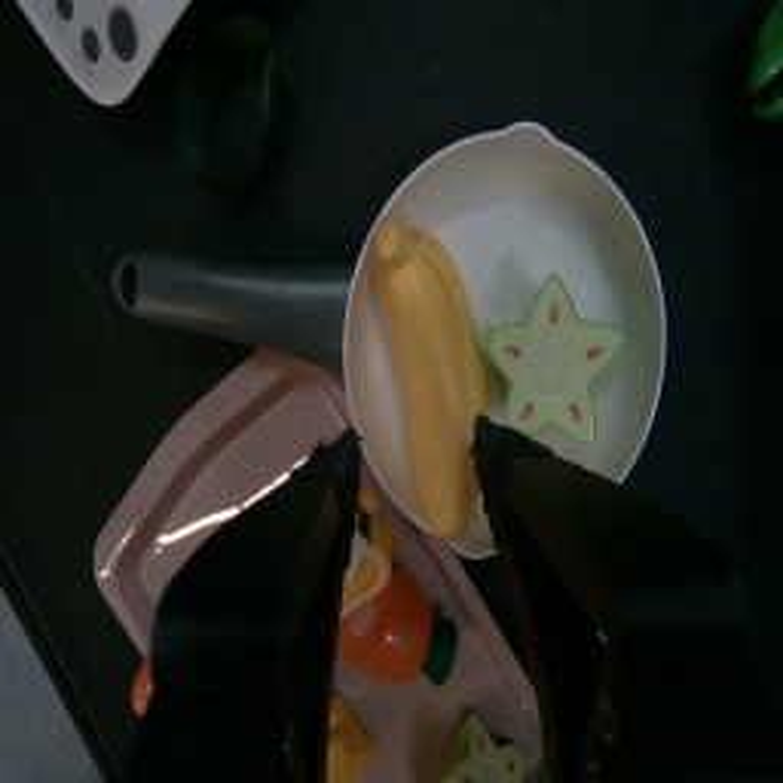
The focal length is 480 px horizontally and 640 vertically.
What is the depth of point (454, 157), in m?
0.161
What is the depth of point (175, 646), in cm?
7.0
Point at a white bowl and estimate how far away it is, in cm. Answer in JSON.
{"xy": [515, 209], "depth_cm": 17.0}
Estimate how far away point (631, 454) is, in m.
0.166
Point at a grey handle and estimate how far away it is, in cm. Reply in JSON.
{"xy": [301, 310], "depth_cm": 17.8}
